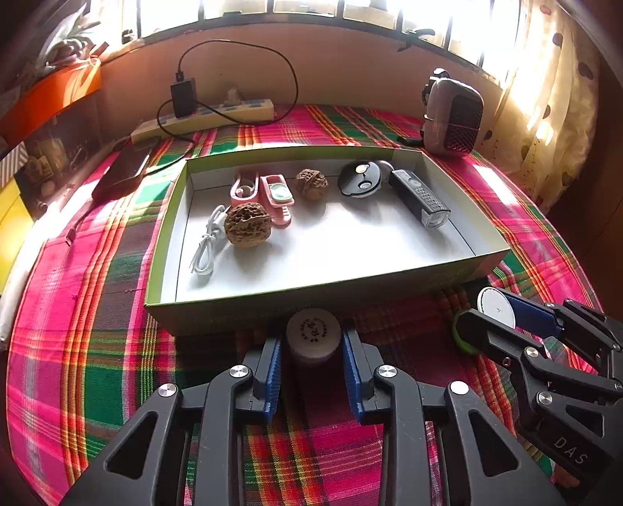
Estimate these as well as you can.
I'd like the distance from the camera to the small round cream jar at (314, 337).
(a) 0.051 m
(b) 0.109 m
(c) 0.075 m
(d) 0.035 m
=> b
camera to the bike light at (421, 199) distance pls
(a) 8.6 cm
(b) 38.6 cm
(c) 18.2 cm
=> c
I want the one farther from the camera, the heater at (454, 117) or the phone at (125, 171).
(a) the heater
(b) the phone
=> a
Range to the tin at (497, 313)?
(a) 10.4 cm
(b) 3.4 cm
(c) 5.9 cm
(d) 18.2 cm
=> a
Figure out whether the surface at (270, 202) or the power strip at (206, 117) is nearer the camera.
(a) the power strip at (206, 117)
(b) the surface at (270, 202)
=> b
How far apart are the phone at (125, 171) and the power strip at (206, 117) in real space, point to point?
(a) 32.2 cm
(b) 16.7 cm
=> b
